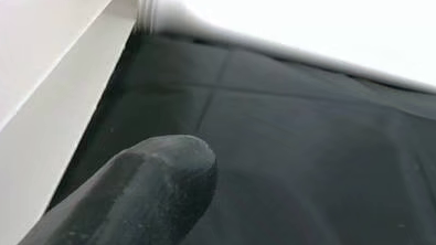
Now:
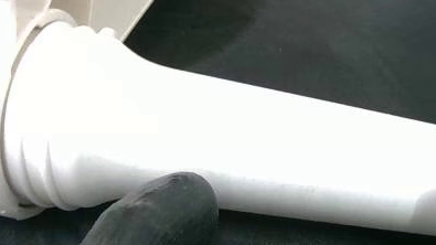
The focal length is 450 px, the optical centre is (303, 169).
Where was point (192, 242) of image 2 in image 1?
on the gripper
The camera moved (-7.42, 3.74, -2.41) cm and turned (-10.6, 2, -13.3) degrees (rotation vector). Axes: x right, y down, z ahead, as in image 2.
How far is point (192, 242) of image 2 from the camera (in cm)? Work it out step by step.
Same point in image 1: it moves with the camera, so can't triangulate
Estimated depth ≈ 8.6 cm
